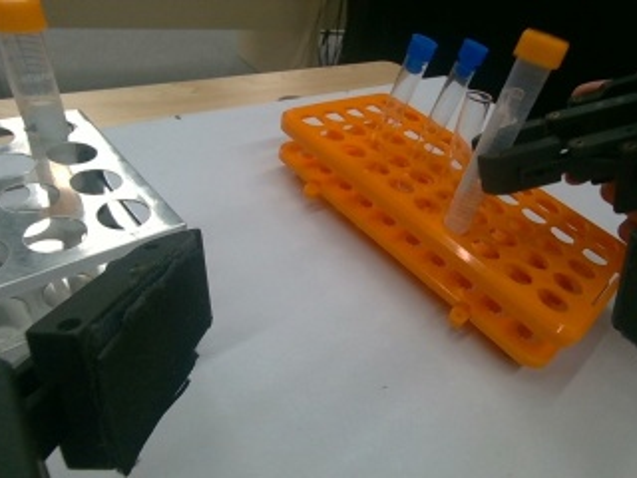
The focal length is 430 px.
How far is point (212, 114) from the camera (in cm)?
38.5
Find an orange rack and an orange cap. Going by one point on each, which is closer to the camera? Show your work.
Orange rack: pixel (522, 273), depth ≈ 24.7 cm
Orange cap: pixel (540, 48), depth ≈ 18.6 cm
Compare the depths: 18.6 < 24.7
Closer: orange cap
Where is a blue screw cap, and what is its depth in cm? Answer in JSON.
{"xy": [423, 44], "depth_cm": 26.2}
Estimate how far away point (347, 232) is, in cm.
30.9
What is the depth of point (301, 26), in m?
1.79
